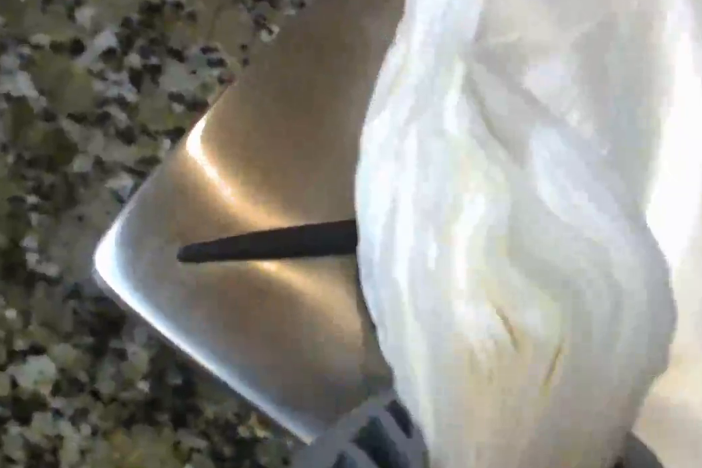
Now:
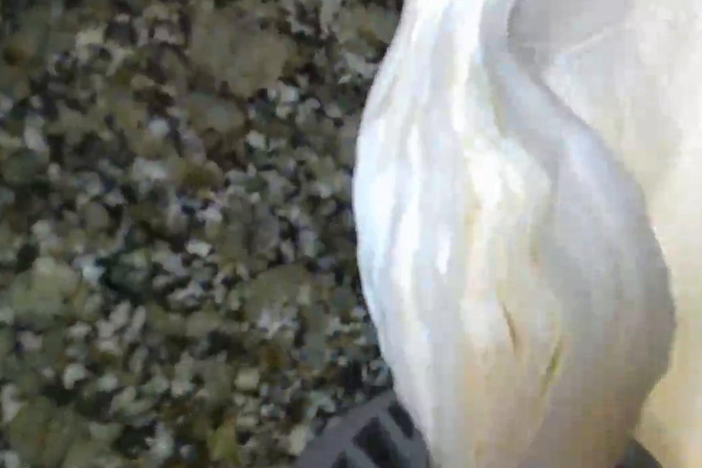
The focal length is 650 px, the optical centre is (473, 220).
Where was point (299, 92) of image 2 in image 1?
out of view
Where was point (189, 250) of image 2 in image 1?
out of view
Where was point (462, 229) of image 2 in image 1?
moved
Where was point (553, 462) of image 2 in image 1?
moved
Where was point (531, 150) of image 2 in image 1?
moved
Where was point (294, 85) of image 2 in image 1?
out of view
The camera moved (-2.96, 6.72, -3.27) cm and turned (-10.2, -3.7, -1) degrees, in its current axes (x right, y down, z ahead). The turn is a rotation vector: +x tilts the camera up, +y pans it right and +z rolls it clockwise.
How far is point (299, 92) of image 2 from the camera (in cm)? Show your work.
Match in image 1: out of view, so can't triangulate
Depth by eye ≈ 14.4 cm
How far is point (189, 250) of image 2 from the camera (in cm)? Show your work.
Match in image 1: out of view, so can't triangulate
Depth by eye ≈ 12.9 cm
